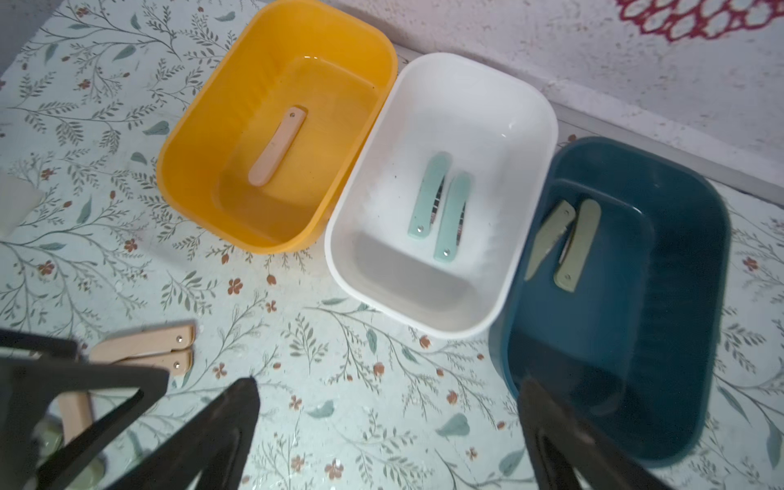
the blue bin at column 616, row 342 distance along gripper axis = 0.151 m
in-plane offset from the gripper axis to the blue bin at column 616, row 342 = 0.237 m to the right and 0.129 m down
